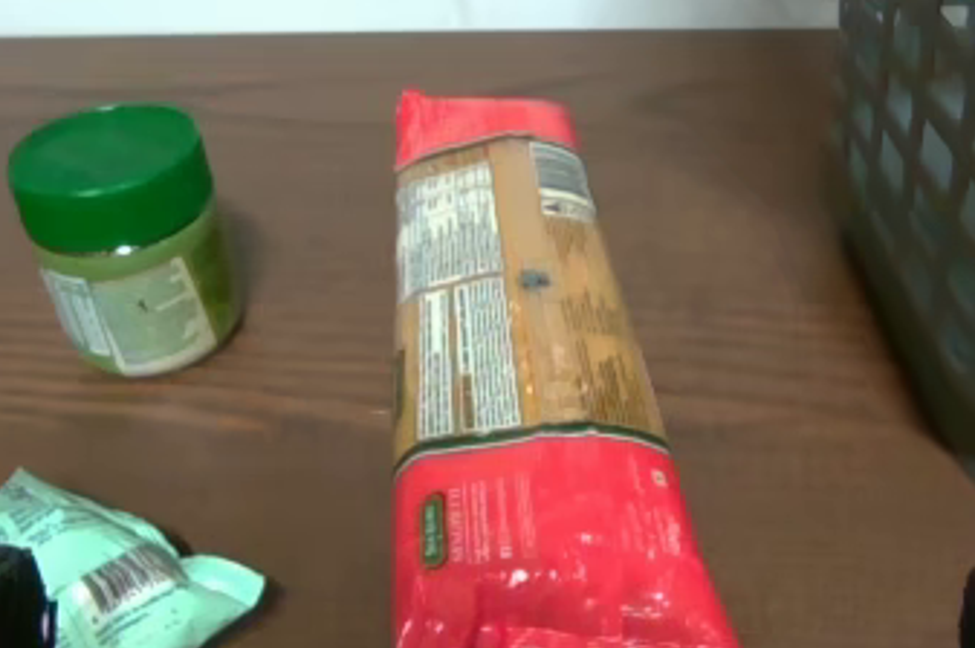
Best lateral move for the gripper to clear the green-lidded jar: right.
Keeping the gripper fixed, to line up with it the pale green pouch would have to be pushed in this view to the right.
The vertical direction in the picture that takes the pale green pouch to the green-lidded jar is up.
